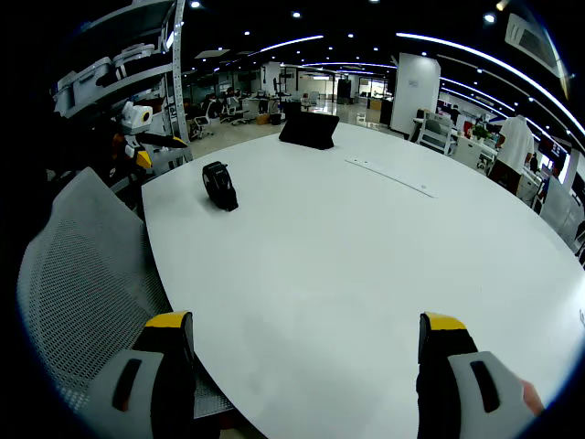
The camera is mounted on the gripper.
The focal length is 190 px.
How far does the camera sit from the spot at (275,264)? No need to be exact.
28 cm from the camera.
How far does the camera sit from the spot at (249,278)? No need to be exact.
26 cm from the camera.
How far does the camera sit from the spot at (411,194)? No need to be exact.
45 cm from the camera.
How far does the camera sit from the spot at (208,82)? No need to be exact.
436 cm from the camera.
